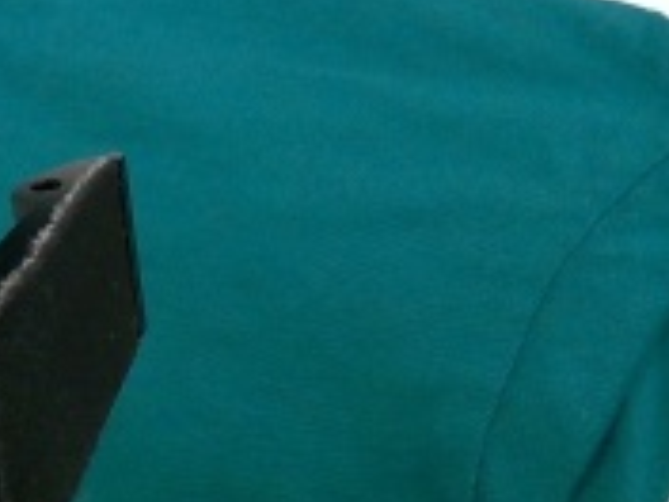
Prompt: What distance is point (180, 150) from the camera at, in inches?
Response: 7.5 in

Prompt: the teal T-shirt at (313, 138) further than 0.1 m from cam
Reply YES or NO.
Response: YES

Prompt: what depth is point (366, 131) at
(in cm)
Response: 18.9 cm

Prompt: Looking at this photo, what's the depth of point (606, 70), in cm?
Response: 18.7 cm

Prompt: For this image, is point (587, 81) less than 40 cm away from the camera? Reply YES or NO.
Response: YES

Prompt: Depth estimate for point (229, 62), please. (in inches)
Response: 8.1 in

